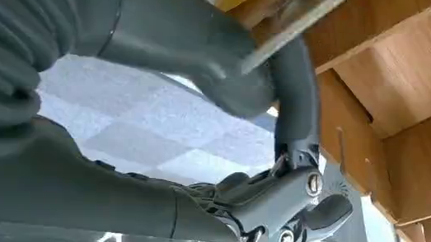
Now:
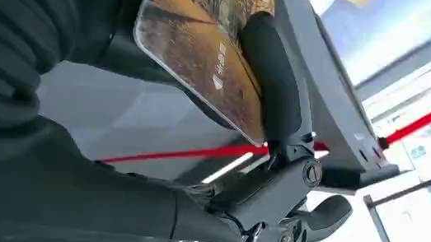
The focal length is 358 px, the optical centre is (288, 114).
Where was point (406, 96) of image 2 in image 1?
out of view
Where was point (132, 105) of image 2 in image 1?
[180, 157]
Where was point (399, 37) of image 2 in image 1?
out of view
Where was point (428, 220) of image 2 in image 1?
out of view
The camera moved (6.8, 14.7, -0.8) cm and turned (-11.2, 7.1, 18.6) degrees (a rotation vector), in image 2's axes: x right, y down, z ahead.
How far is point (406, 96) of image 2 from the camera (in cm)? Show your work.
Match in image 1: out of view, so can't triangulate
Estimated depth ≈ 369.8 cm
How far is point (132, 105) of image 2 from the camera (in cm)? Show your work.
Match in image 1: (180, 157)
Lens distortion: small
Without the rotation = (180, 157) rotated by (11.2, -7.1, -18.6) degrees = (141, 129)
Disparity in y = 129 − 105 = 24 px
Pixels from centre = 129 − 114 = 15 px
Depth = (focal length × move down − pixels from centre × move ahead) ÷ disparity = (358 × 14.7 − 15 × (-0.8)) ÷ 24 = (5262.6 − (-12)) ÷ 24 = 5274.6 ÷ 24 = 219.8 cm
